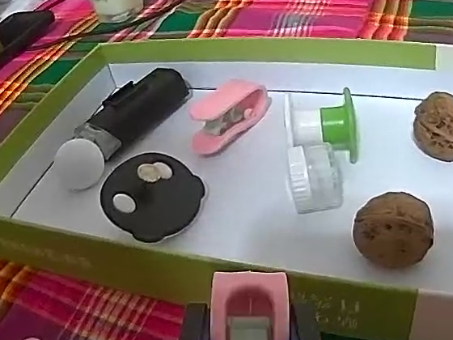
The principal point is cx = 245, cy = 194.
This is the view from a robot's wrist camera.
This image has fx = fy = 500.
> Could you estimate the x, y, z coordinates of the pink clip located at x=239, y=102 relative to the camera? I'd like them in m, and the axes are x right, y down, z forward.
(-0.002, -0.047, 0.253)
